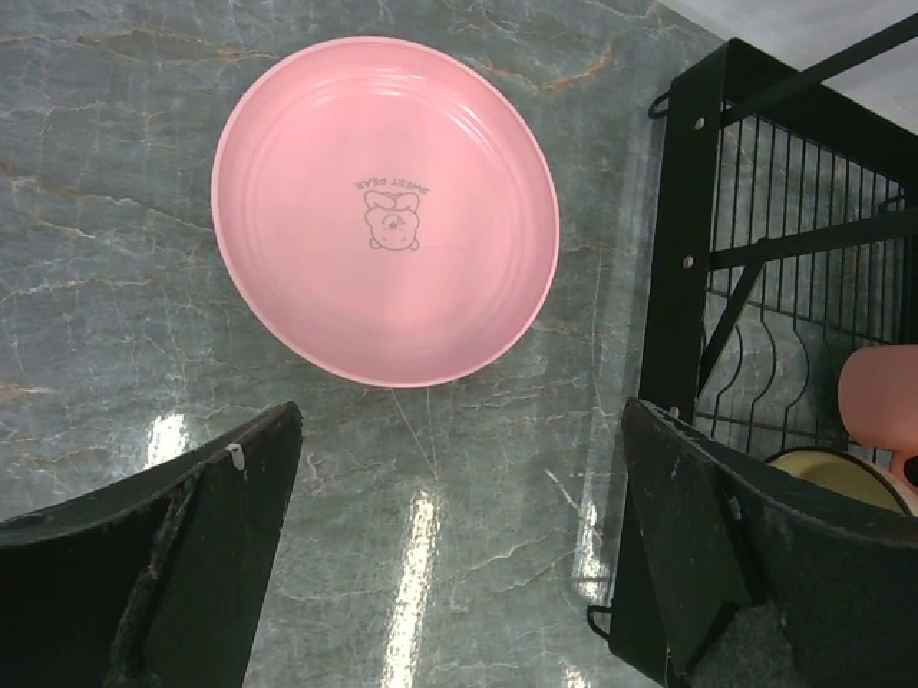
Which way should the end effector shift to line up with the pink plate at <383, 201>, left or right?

Left, that's it.

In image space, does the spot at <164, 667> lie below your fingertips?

Yes.

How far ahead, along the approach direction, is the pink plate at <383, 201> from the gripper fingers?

Around 19.8 centimeters forward.

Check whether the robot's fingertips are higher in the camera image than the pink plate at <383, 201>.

No.

